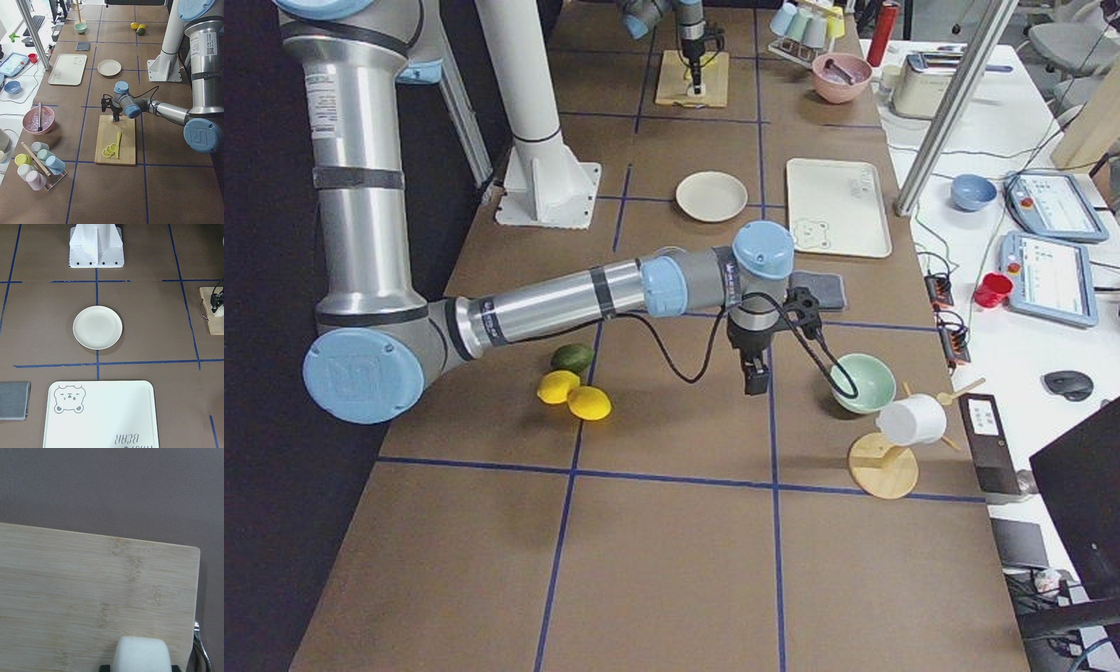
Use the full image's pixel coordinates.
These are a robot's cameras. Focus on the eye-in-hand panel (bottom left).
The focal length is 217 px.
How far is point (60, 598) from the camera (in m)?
0.17
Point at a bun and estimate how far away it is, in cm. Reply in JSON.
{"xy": [142, 654], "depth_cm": 13.9}
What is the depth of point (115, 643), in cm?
16.8
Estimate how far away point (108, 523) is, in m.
0.19
